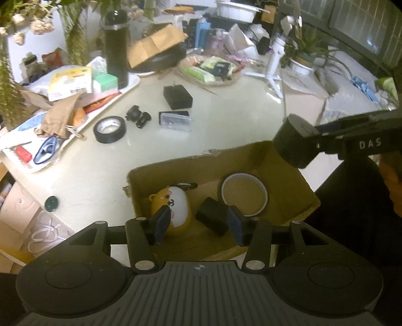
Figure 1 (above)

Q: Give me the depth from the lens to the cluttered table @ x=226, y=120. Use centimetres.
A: 44.3
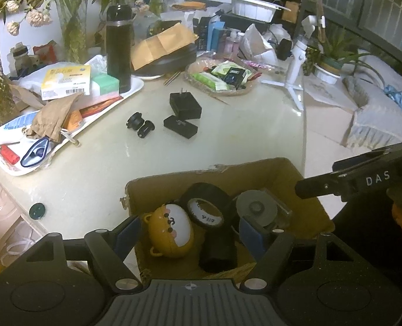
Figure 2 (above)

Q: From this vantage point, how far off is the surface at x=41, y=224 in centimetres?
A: 25.3
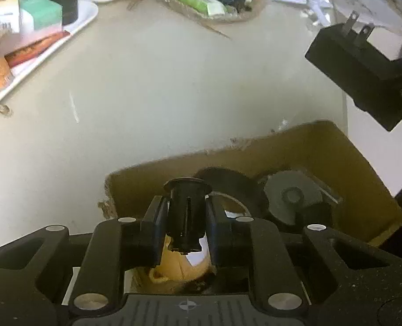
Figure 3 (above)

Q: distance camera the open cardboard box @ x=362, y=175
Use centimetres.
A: 29.3
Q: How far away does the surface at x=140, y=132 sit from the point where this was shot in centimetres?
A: 37.8
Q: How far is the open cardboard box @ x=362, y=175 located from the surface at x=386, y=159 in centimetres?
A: 97.0
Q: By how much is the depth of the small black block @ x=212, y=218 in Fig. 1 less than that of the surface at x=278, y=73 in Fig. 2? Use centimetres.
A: 52.5
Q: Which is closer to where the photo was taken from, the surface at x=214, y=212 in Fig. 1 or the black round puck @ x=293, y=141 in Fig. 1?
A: black round puck @ x=293, y=141 in Fig. 1
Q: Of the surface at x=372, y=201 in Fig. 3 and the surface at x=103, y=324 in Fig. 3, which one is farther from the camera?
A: surface at x=372, y=201 in Fig. 3
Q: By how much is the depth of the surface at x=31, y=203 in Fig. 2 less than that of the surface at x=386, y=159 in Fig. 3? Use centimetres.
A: 82.5
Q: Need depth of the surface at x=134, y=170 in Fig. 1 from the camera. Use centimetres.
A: 22.3
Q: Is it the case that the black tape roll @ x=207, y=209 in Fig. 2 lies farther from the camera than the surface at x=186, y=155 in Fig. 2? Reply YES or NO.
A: NO
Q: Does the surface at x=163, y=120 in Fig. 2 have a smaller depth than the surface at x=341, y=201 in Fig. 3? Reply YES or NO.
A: NO
